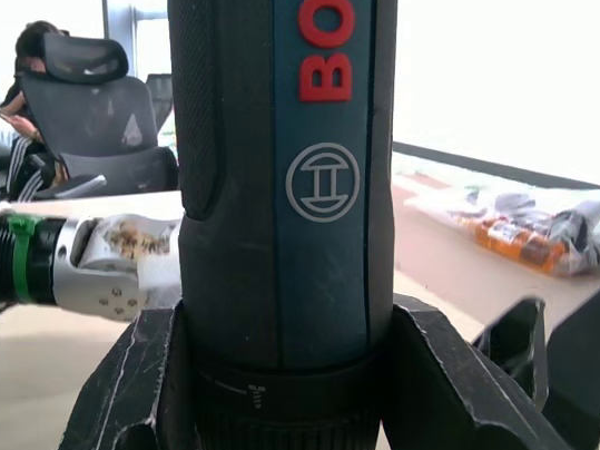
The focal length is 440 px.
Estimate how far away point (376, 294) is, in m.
0.072
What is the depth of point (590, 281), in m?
0.479
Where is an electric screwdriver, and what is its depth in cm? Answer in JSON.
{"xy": [284, 69], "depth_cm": 6.0}
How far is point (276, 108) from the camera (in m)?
0.061
